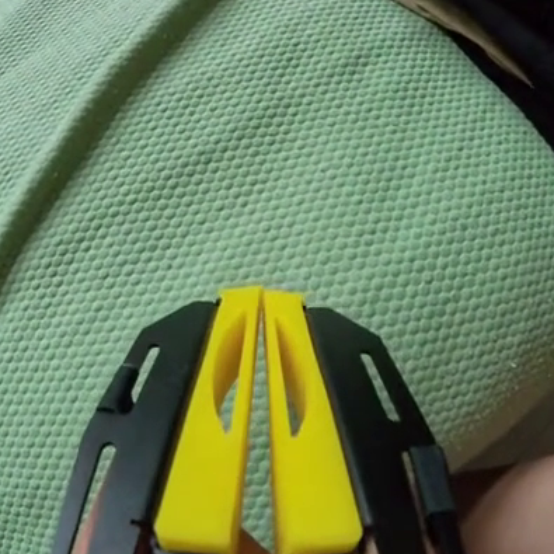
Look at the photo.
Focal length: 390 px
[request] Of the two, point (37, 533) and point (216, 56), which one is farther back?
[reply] The more distant is point (216, 56).
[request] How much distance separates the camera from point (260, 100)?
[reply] That's 0.246 meters.
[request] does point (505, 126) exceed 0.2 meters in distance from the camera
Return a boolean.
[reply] true
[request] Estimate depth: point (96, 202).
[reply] Its depth is about 0.223 meters.
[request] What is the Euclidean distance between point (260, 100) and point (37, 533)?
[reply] 0.308 meters or so.
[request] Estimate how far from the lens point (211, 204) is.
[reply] It's about 0.227 meters away.
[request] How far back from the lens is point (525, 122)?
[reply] Close to 0.241 meters.
